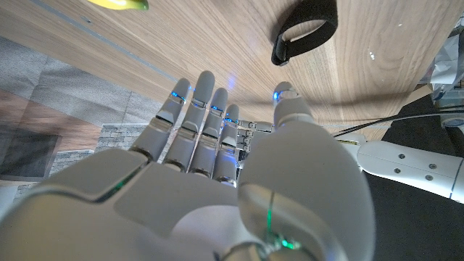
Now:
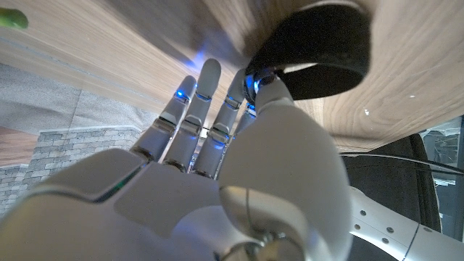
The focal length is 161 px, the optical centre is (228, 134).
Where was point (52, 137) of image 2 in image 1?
[110, 130]
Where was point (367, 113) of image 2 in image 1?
[372, 57]
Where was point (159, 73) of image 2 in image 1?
[207, 49]
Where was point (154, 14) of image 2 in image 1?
out of view
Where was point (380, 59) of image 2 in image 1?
out of view
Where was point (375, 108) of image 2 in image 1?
[378, 47]
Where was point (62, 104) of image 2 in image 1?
[118, 103]
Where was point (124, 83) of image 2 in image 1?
[174, 71]
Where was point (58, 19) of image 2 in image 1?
[156, 9]
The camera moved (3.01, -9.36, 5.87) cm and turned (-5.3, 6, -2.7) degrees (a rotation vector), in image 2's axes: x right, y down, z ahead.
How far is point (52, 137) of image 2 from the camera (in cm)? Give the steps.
Match in image 1: (110, 130)
Lens distortion: small
Without the rotation = (110, 130) rotated by (5.3, -6, 2.7) degrees = (81, 107)
Shift in y = 107 - 137 = -30 px
Pixels from centre = 107 - 134 = -27 px
Depth = (focal length * move down - pixels from centre * move ahead) / shift = (161 * (-9.36) - (-27) * 5.87) / (-30) = (-1506.96 - (-158.49)) / (-30) = -1348.47 / (-30) = 44.9 cm
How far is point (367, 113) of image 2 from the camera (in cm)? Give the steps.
Match in image 1: (372, 57)
Lens distortion: small, but non-square pixels can throw off triangulation
Estimated depth: about 18.4 cm
